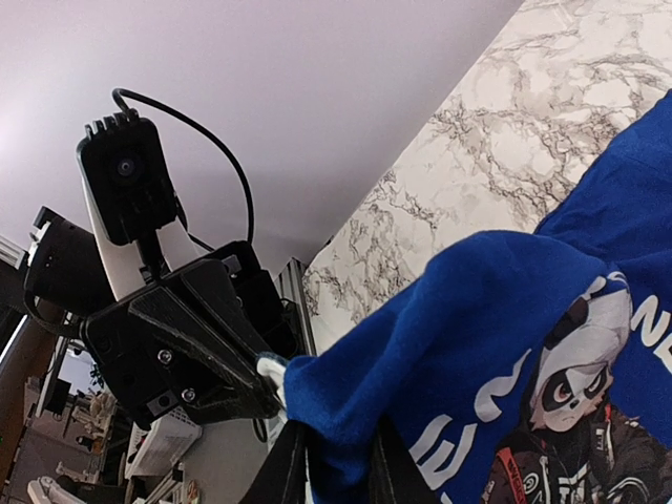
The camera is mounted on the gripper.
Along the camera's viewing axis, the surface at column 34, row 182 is 0.510 meters out.
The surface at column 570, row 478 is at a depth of 0.149 meters.
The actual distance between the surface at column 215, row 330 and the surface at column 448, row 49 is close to 0.612 meters.
